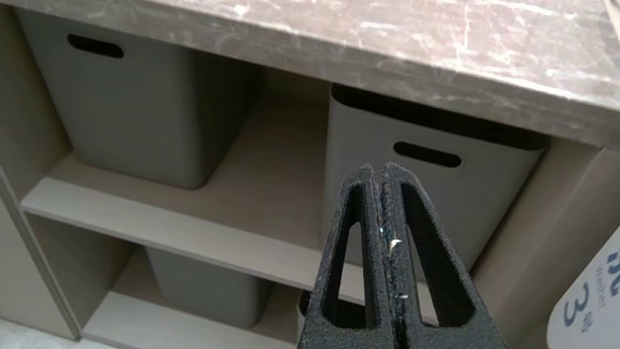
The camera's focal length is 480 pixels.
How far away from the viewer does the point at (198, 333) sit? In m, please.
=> 1.073
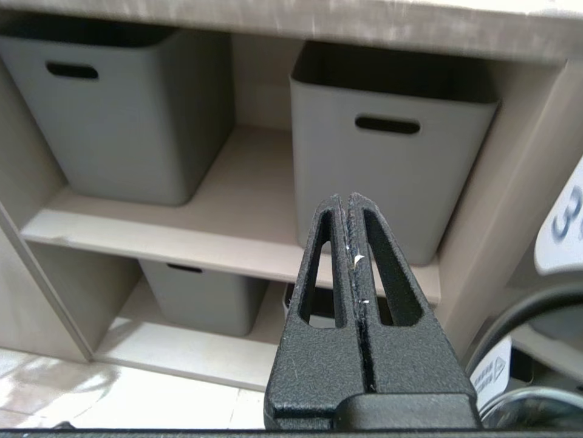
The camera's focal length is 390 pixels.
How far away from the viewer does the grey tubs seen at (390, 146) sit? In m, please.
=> 0.491
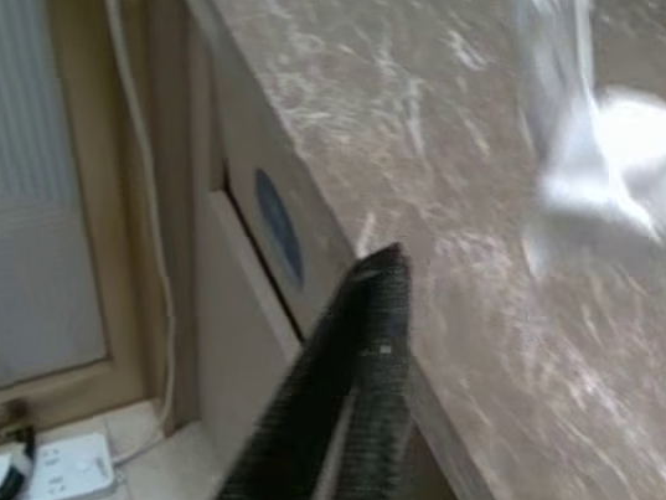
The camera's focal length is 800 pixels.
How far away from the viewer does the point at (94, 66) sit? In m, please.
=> 0.829
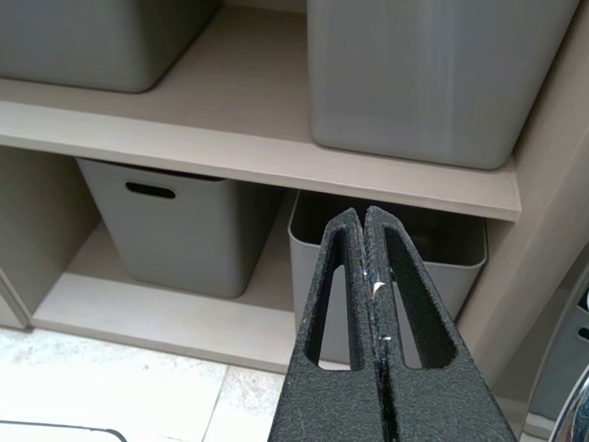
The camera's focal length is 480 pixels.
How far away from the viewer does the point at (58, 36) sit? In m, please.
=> 0.591
